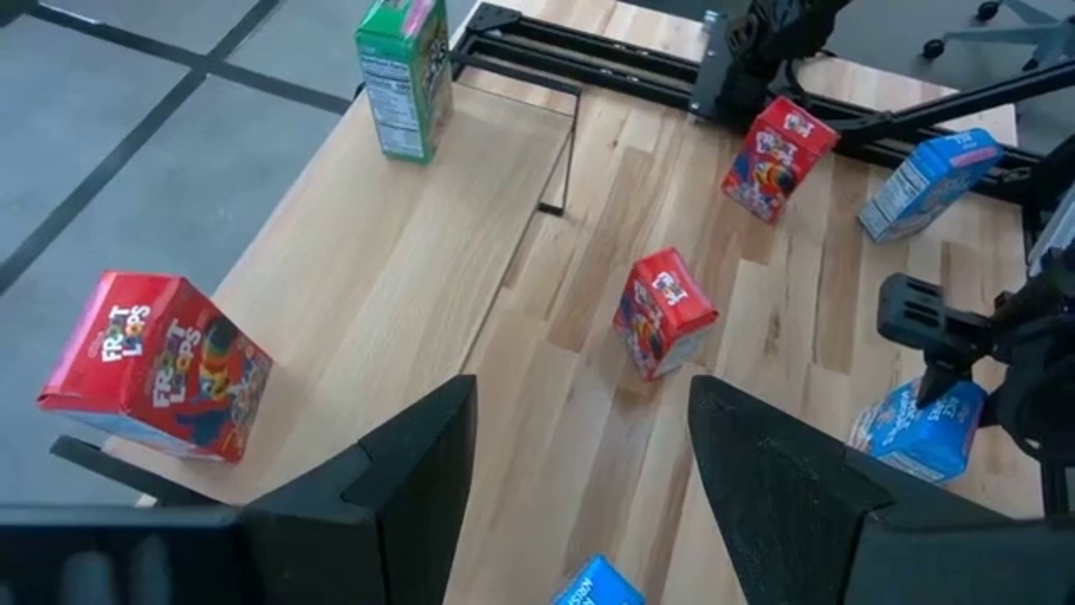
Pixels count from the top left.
**Question:** If I flick the blue box located at (949,162) sideways toward whichever left-or-right border of the image is closest, does it go left or right?
**Answer:** right

**Question:** Would the red cereal box located at (790,140) have to move rightward in the picture to reach its centre?
**Answer:** no

**Question:** If the gripper is at the image centre, which way, left or right, must it move in the image to reach the red cereal box located at (790,140)?
**Answer:** right

